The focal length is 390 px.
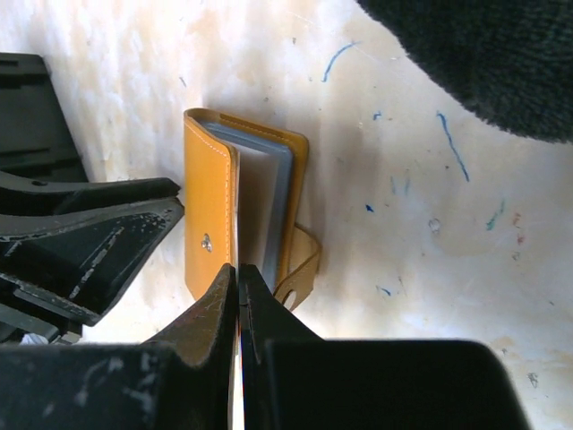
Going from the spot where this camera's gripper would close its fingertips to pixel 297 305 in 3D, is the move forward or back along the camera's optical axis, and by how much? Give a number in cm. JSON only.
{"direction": "forward", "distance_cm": 4.8}

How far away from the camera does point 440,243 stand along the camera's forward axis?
141mm

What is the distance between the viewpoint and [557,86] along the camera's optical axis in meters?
0.069

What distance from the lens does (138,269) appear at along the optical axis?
21.7 centimetres

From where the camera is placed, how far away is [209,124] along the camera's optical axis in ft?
0.619

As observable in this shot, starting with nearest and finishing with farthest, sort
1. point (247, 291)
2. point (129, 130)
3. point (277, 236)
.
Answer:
point (247, 291), point (277, 236), point (129, 130)

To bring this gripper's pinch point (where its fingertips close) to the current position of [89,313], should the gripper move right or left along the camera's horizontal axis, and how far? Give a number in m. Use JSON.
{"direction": "left", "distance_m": 0.092}

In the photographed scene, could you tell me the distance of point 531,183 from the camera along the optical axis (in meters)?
0.119

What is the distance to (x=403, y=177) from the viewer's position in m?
0.145

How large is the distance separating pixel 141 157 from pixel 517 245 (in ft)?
0.761

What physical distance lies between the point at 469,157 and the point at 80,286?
7.73 inches

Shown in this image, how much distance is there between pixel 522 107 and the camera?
7.4 cm

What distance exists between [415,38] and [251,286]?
0.252 ft

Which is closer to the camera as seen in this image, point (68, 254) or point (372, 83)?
point (372, 83)

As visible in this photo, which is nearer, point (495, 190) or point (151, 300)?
point (495, 190)

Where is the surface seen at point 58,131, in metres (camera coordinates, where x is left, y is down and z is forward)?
(0.212, -0.078, 0.341)

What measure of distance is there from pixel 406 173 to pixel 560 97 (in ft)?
0.245

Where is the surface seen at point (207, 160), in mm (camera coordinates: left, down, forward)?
(34, -23, 166)

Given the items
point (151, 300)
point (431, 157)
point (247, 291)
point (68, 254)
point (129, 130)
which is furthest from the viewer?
point (151, 300)

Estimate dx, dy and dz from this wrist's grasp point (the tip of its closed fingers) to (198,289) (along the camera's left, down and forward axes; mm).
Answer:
(30, 19, 56)

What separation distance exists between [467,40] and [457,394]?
0.062 m

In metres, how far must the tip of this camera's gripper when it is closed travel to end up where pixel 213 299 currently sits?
0.045

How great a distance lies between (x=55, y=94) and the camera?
35.3cm

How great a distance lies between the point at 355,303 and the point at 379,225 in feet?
0.126

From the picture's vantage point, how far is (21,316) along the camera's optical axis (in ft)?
0.616

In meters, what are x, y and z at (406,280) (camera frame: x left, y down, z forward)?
(-0.046, 0.025, 0.153)

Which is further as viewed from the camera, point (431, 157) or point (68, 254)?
point (68, 254)
